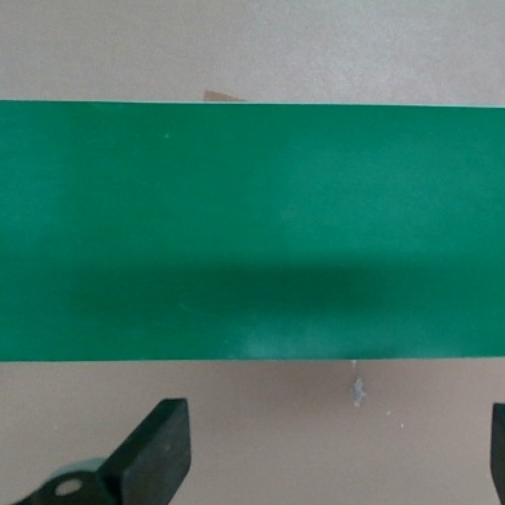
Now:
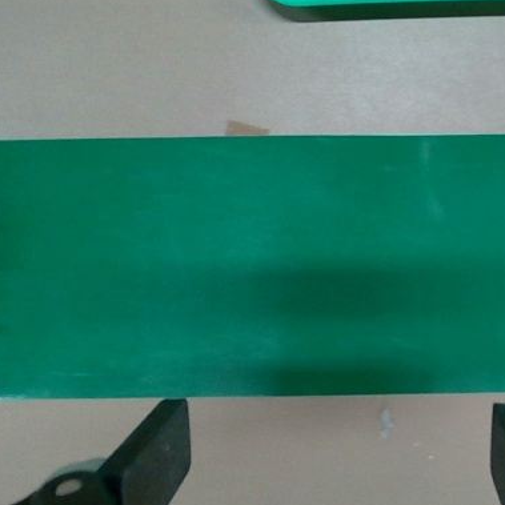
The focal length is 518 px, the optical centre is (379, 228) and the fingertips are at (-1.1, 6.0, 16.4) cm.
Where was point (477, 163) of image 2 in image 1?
[450, 133]
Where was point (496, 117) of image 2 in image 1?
[469, 94]
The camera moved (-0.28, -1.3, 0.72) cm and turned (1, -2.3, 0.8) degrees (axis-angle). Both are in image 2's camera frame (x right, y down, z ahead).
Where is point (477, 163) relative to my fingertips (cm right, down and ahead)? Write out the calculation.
In image 1: (450, 133)
Lens distortion: small
With the camera's turn undone = (450, 133) rotated by (-1, 2.3, -0.8) degrees = (470, 141)
Disparity in y = 141 - 163 = -22 px
Pixels from centre = 141 - 228 = -87 px
Depth = (focal length * move down - pixels from centre * move ahead) / disparity = (518 * (-1.3) - (-87) * 0.72) / (-22) = (-673.4 - (-62.64)) / (-22) = -610.76 / (-22) = 27.8 cm
Right of the camera = (x - centre x) * depth / focal length = (477 - 379) * 27.8 / 518 = 5.3 cm
Down from the camera = (y - centre y) * depth / focal length = (163 - 228) * 27.8 / 518 = -3.5 cm
From the fingertips = (right, down, depth) - fingertips = (5.3, -3.5, 27.8) - (-1.1, 6.0, 16.4) = (6.4, -9.5, 11.4) cm
Between the fingers? no
